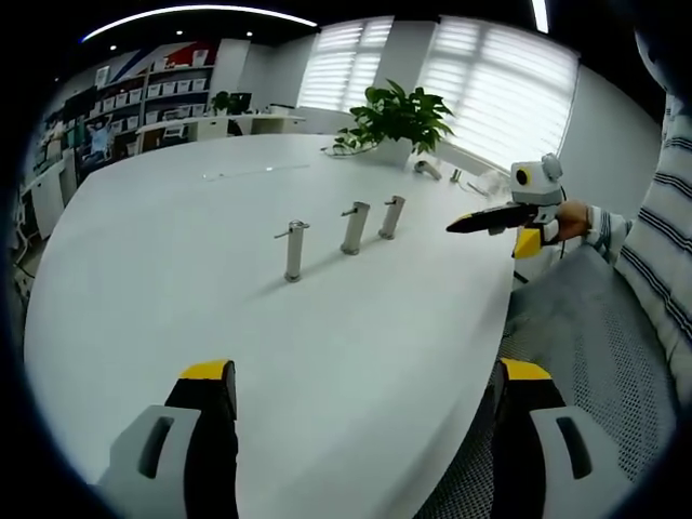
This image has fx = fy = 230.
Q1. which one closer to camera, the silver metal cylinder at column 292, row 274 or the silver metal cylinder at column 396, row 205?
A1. silver metal cylinder at column 292, row 274

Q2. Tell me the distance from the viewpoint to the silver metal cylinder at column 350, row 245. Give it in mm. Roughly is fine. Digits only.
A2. 284

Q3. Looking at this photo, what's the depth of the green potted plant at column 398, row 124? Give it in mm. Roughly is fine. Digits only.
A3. 727

